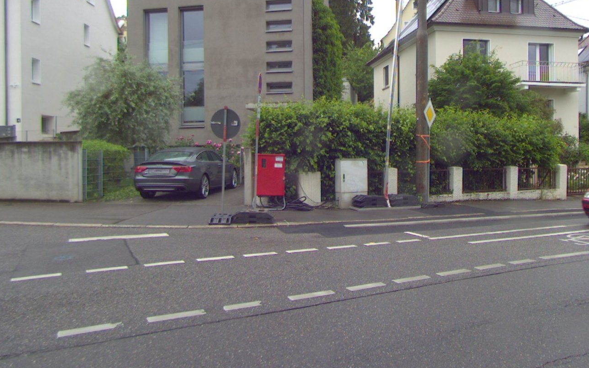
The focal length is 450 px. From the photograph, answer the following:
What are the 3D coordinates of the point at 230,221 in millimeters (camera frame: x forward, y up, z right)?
(8871, -689, -1244)

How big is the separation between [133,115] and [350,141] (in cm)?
760

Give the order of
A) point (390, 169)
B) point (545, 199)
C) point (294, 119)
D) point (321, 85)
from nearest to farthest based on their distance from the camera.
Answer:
point (294, 119) < point (390, 169) < point (545, 199) < point (321, 85)

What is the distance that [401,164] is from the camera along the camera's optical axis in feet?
41.6

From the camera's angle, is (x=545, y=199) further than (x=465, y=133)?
Yes

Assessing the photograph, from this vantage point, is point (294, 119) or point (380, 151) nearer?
point (294, 119)

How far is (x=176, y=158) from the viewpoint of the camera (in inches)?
472

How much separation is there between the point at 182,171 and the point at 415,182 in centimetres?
635

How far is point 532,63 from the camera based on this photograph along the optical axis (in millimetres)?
22883

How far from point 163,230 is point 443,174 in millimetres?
8908

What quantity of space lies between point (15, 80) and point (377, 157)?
19.1 m

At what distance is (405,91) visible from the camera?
87.8 ft

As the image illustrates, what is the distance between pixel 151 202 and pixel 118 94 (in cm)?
509

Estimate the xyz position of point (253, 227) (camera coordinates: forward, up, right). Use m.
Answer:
(8.63, -0.79, -0.77)

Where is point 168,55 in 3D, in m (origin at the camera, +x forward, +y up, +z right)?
(19.17, 5.27, -5.40)

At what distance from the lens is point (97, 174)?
41.9 ft

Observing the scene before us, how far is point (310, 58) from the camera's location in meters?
20.4

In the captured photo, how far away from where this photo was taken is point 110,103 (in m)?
15.0

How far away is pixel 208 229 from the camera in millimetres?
8411

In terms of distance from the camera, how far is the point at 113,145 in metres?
13.5

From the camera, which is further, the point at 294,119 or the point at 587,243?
the point at 294,119

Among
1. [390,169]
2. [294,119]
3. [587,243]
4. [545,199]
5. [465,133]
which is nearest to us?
[587,243]

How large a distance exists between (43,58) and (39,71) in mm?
773
